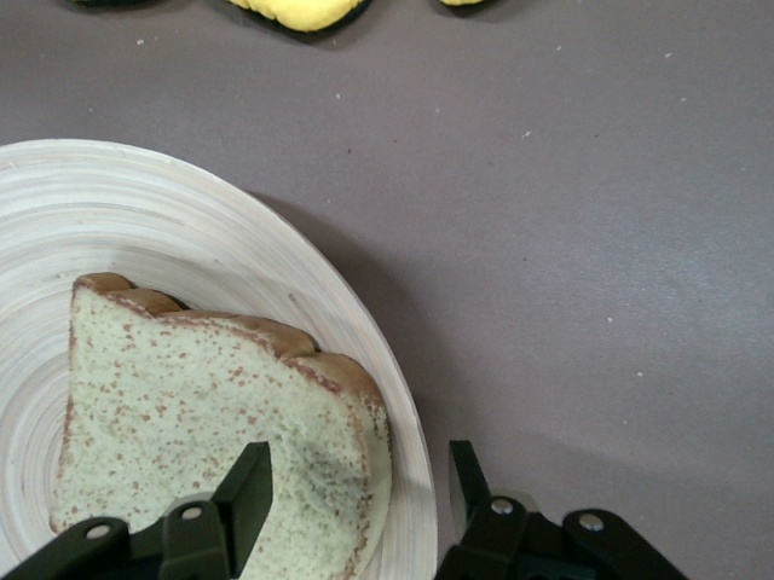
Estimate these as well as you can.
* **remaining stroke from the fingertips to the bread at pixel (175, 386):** 1.1 cm.
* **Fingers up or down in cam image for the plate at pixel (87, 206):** Up.
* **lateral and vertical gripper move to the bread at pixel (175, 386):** Left 6.8 cm; up 2.4 cm.
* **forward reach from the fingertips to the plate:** 2.1 cm.
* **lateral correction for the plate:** Left.
